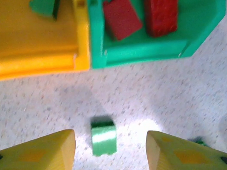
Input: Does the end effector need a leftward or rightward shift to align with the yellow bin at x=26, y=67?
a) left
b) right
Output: a) left
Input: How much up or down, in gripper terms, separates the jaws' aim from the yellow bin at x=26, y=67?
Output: up by 0.007 m
